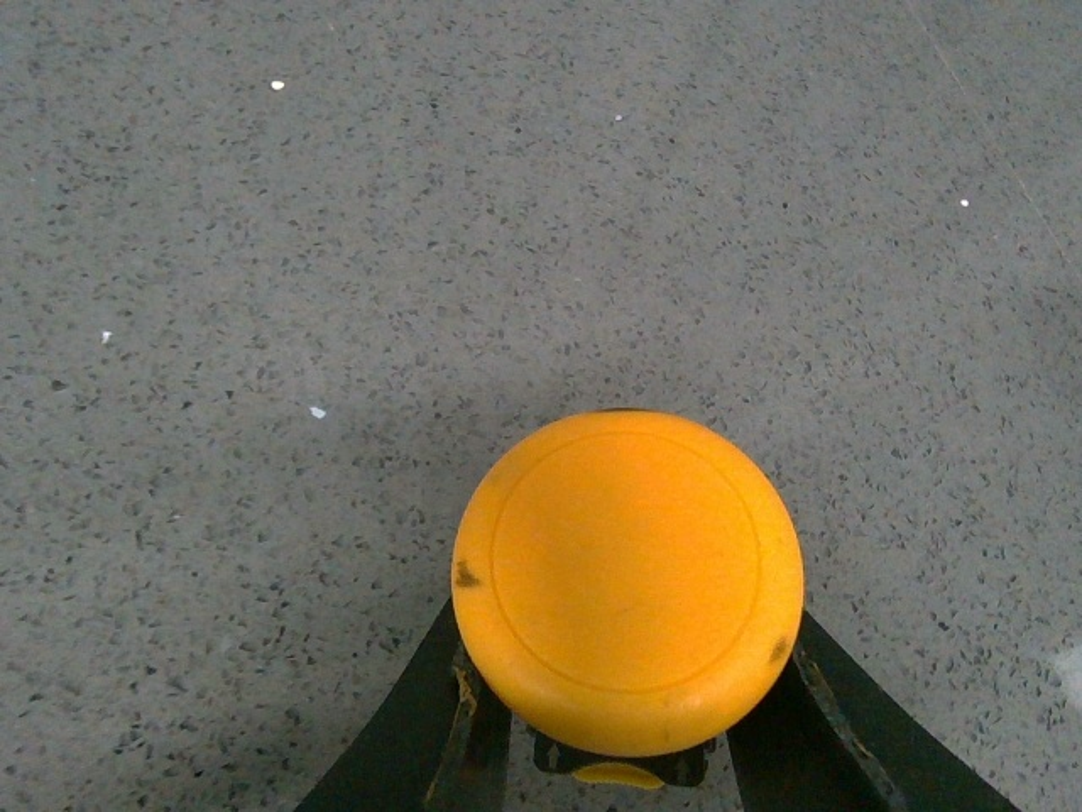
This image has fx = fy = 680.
<question>Can the hand, opened 9cm, get around the yellow button? Return a boolean.</question>
<answer>True</answer>
<question>What's the distance to the yellow button from the camera position, in centimeters?</question>
<answer>6.9</answer>
